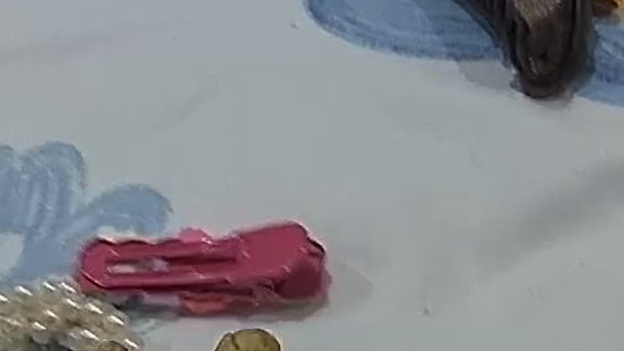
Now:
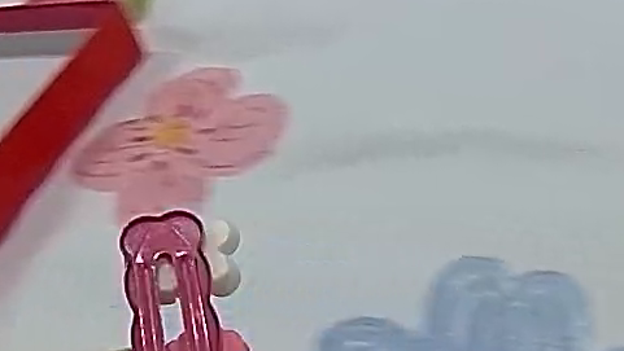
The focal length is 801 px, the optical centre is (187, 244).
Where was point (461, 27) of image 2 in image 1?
out of view
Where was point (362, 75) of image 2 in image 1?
out of view
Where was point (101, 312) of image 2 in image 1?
out of view
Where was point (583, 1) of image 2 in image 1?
out of view
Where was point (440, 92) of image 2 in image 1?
out of view
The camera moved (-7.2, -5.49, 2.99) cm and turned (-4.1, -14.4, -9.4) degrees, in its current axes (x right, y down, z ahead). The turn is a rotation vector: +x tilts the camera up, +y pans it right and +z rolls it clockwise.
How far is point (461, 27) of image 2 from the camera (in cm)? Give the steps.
Match in image 1: out of view, so can't triangulate
Depth ≈ 27.0 cm
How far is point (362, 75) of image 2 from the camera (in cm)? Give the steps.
Match in image 1: out of view, so can't triangulate
Depth ≈ 27.4 cm
